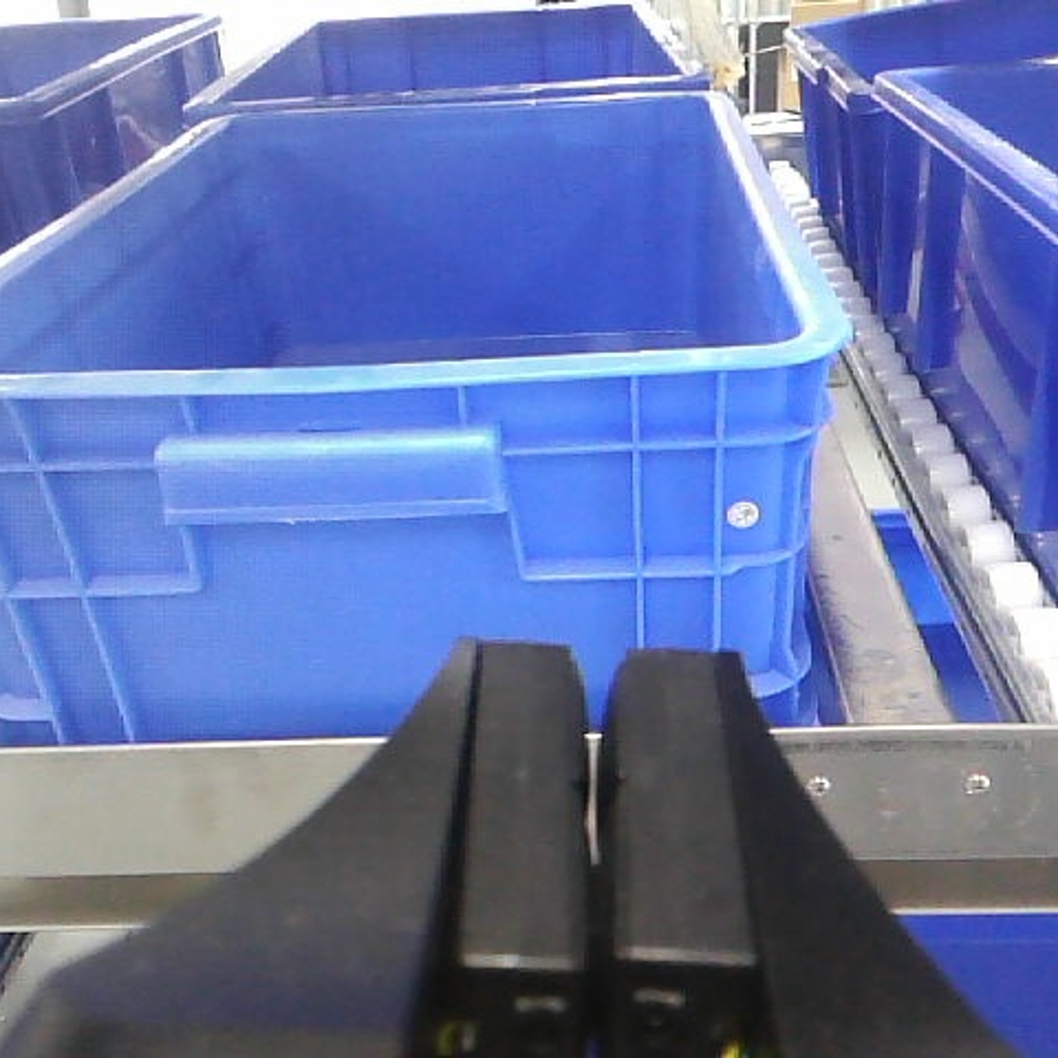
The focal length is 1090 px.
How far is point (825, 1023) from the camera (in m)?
0.067
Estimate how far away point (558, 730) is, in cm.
10.3
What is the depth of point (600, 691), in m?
0.401
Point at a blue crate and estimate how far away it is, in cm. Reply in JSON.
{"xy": [538, 54], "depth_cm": 107.3}
